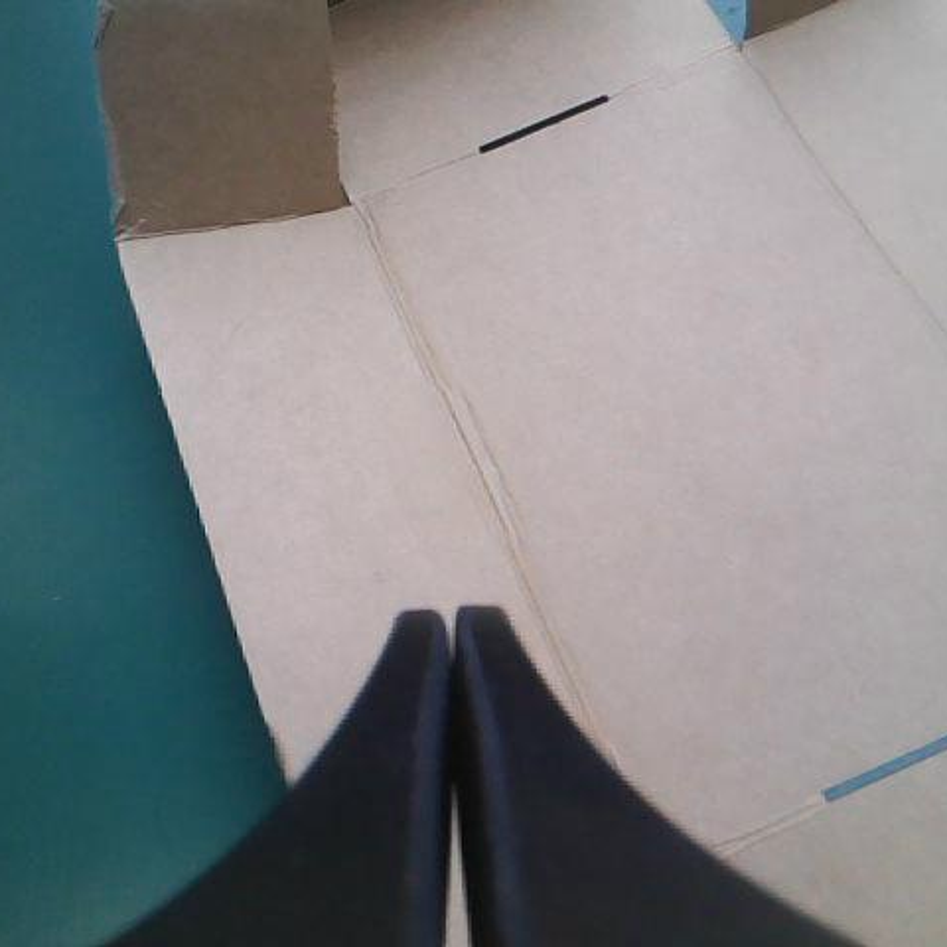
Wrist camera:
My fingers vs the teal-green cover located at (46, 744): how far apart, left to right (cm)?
Roughly 13.9 cm to the left.
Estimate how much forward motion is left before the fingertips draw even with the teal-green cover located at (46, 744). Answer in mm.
That'd be 183 mm.
